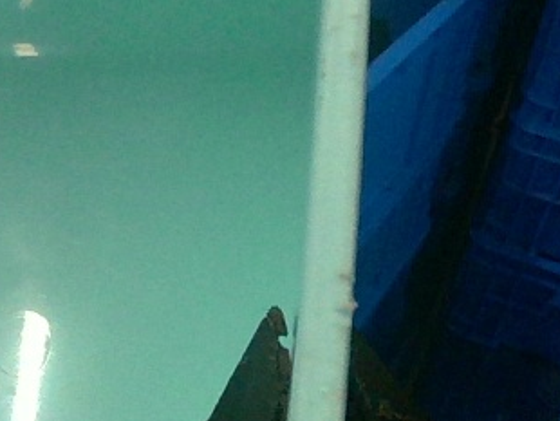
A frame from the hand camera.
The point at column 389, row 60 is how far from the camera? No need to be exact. 50 cm from the camera.
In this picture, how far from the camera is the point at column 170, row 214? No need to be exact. 17 cm or so.
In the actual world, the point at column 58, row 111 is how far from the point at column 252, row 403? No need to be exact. Roughly 12 cm in a straight line.
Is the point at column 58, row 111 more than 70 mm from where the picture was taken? Yes
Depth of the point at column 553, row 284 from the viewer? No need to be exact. Roughly 80 cm from the viewpoint.
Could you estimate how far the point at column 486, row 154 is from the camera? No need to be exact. Looks like 85 cm.
